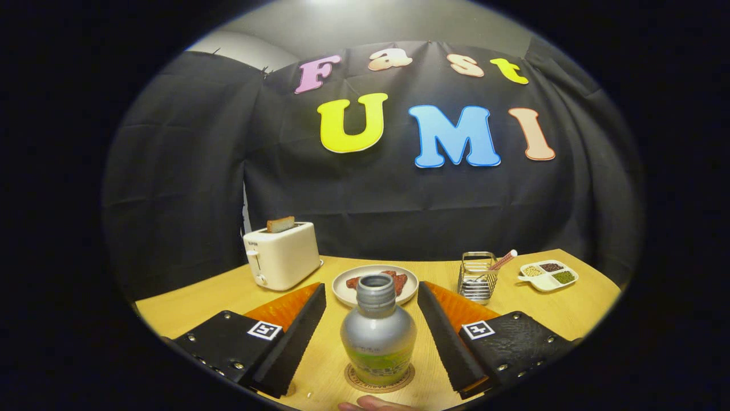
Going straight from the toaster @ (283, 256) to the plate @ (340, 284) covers 0.15 m.
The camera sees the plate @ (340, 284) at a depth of 0.38 m.
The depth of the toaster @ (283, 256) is 0.38 m.
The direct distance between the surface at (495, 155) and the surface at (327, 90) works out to 0.80 m.
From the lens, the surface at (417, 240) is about 0.66 m away.
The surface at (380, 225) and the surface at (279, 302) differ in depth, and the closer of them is the surface at (279, 302).
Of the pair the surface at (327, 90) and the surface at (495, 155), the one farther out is the surface at (327, 90).
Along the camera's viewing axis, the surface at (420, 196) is 0.64 m out.
